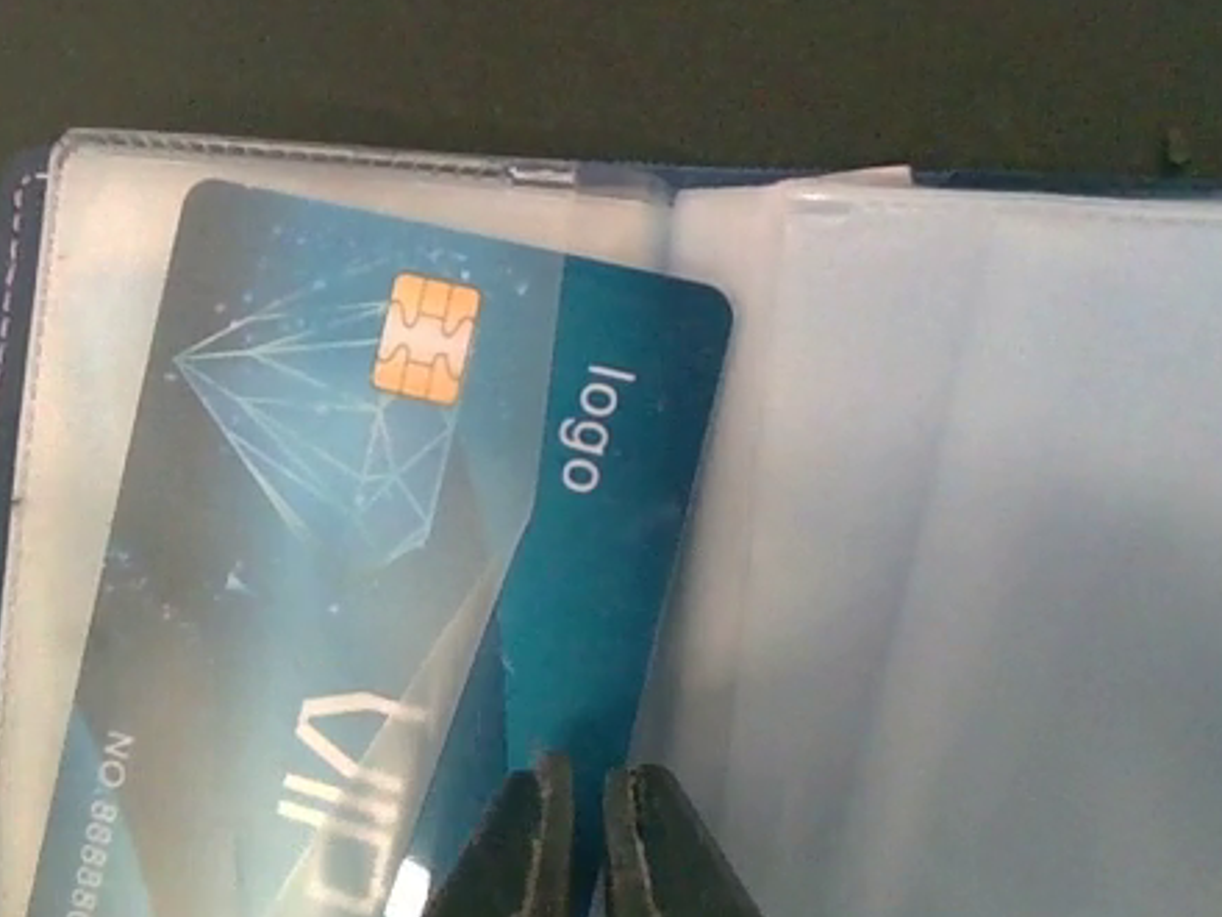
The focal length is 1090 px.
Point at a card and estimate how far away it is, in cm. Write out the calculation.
Pixel: (406, 493)
Endpoints: (95, 606), (630, 725)
Span in the image = √((630 - 95)² + (725 - 606)²) = 548 px
Actual span ≈ 5.3 cm
Depth = focal length · actual span / span in the image = 1090 · 5.3 / 548 = 10.5 cm
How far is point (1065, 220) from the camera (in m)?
0.09
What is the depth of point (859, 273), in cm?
9.1
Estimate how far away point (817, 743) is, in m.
0.09
